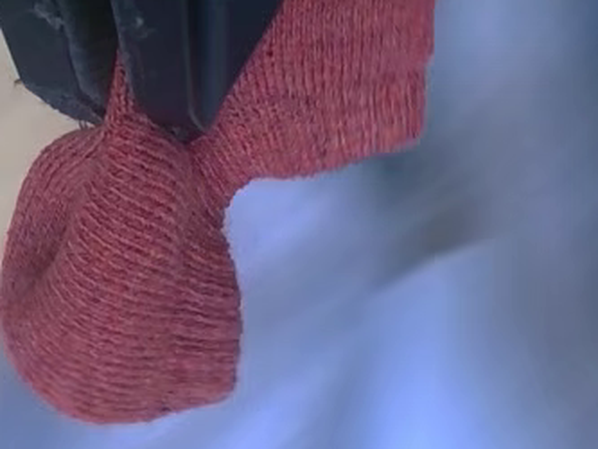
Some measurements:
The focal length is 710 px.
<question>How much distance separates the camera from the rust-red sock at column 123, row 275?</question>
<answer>The depth at the rust-red sock at column 123, row 275 is 8.9 centimeters.</answer>
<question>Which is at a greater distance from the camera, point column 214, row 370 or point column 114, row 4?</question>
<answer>Of point column 214, row 370 and point column 114, row 4, the camera is farther from point column 214, row 370.</answer>
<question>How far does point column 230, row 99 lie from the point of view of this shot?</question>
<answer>Point column 230, row 99 lies at roughly 9.4 centimeters from the camera.</answer>
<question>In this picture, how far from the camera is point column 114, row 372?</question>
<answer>Point column 114, row 372 lies at roughly 9.3 centimeters from the camera.</answer>
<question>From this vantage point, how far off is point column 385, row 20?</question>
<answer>Point column 385, row 20 appears at a camera distance of 9.5 centimeters.</answer>
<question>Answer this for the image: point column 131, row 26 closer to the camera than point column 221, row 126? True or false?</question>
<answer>True.</answer>
